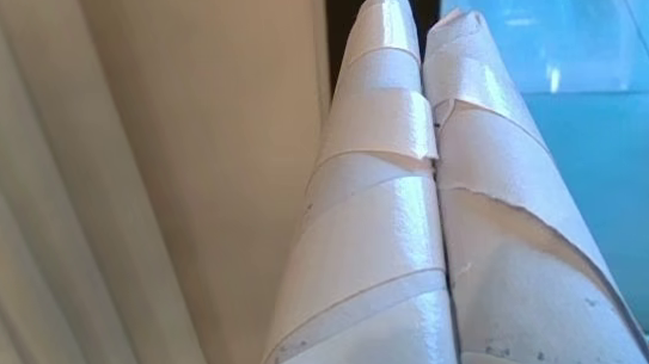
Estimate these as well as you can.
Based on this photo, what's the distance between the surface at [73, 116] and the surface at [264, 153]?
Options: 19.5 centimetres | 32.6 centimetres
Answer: 19.5 centimetres
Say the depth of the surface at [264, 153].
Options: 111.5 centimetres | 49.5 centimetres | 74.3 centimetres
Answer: 74.3 centimetres
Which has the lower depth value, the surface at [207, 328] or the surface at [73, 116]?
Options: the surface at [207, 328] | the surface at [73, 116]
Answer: the surface at [73, 116]
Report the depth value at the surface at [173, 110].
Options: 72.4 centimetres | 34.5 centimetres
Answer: 72.4 centimetres
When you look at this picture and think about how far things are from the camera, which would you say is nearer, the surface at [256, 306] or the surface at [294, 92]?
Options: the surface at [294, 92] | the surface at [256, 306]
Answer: the surface at [294, 92]
